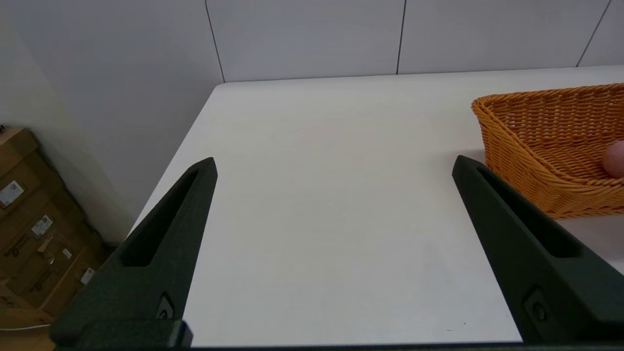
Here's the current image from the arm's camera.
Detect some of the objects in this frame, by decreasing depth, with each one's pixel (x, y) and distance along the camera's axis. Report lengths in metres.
brown cardboard box: [61, 215]; 1.040 m
brown cardboard box: [29, 289]; 0.941 m
brown cardboard box: [16, 185]; 0.884 m
brown cardboard box: [13, 224]; 0.882 m
brown cardboard box: [15, 144]; 0.871 m
brown wicker basket: [551, 146]; 0.457 m

